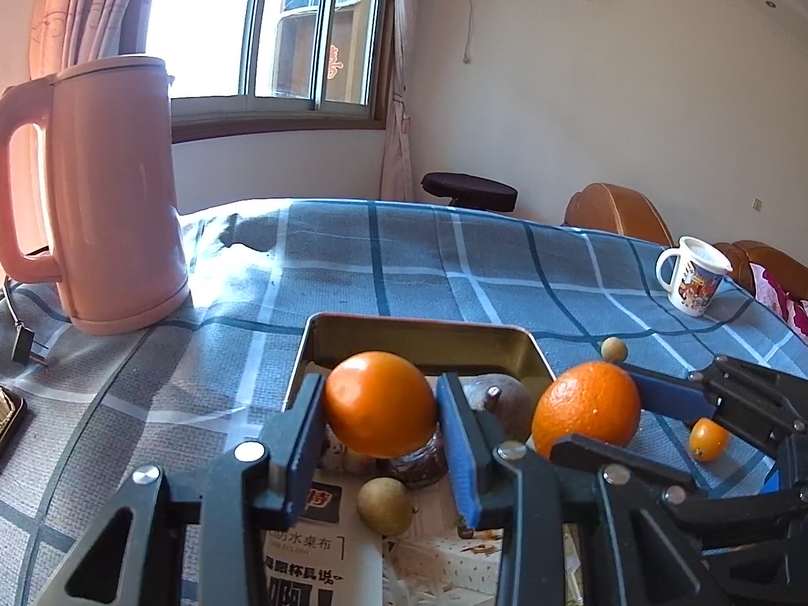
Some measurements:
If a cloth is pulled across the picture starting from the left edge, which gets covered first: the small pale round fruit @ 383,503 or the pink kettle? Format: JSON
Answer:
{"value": "the pink kettle"}
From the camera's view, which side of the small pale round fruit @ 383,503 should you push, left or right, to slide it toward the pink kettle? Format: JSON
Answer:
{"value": "right"}
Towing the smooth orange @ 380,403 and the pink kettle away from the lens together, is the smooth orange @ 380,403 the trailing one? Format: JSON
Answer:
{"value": "yes"}
